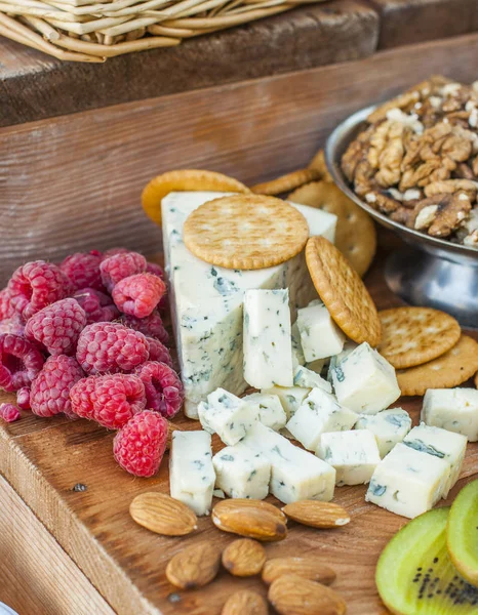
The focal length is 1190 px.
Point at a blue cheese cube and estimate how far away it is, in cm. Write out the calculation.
Pixel: (268, 338)
Endpoints: (266, 290), (269, 386)
Span in the image = sqrt((269 - 266)^2 + (386 - 290)^2) = 96 px
Real span ≈ 3.5 cm
Depth = focal length * real span / span in the image = 1190 * 3.5 / 96 = 43.4 cm
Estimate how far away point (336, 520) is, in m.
0.398
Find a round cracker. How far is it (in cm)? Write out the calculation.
Pixel: (245, 232)
Endpoints: (183, 233), (308, 231)
Span in the image = sqrt((308 - 183)^2 + (233 - 231)^2) = 125 px
Real span ≈ 4.9 cm
Depth = focal length * real span / span in the image = 1190 * 4.9 / 125 = 46.6 cm
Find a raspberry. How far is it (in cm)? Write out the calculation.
Pixel: (109, 399)
Endpoints: (72, 401), (145, 397)
Span in the image = sqrt((145 - 72)^2 + (401 - 397)^2) = 73 px
Real span ≈ 2.5 cm
Depth = focal length * real span / span in the image = 1190 * 2.5 / 73 = 40.8 cm
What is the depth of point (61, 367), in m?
0.427
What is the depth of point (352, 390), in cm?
43.8
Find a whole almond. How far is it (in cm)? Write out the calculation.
Pixel: (304, 598)
Endpoints: (269, 590), (346, 606)
Span in the image = sqrt((346 - 269)^2 + (606 - 590)^2) = 79 px
Real span ≈ 2.4 cm
Depth = focal length * real span / span in the image = 1190 * 2.4 / 79 = 36.2 cm
